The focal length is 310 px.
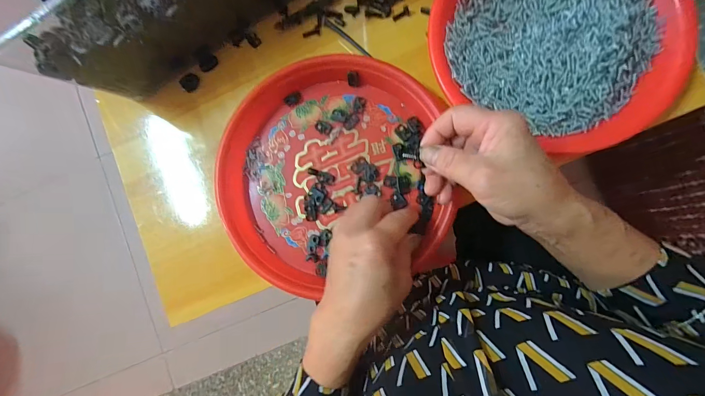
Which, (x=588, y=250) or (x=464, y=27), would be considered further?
(x=464, y=27)

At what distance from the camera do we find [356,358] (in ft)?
0.773

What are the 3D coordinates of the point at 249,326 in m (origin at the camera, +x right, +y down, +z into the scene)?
(-0.307, 0.382, 0.934)

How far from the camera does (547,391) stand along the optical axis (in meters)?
0.167

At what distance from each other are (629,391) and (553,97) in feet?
0.786

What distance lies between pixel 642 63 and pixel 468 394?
0.331 m

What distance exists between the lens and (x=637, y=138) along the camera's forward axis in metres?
0.634

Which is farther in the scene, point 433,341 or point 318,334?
point 318,334

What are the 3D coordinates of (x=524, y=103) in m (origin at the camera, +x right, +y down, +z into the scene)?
(0.164, -0.089, 0.299)

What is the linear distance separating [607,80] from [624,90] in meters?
0.023

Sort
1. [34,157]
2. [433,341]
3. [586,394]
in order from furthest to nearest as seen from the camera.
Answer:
[34,157] > [433,341] > [586,394]

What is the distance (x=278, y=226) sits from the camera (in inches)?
13.14

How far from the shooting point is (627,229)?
0.225 meters

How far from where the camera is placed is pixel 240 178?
0.338 m

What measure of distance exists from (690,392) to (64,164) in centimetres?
173.4

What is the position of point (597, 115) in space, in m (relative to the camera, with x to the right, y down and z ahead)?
(0.229, -0.077, 0.294)

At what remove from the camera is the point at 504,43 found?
30.6 centimetres

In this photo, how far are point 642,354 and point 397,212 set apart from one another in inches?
6.64

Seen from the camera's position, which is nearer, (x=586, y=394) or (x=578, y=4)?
(x=586, y=394)

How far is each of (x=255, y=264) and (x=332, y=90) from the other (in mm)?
197

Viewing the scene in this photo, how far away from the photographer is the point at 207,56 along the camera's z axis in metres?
0.357

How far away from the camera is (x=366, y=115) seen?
33.1 cm

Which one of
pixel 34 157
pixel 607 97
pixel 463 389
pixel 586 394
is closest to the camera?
pixel 586 394
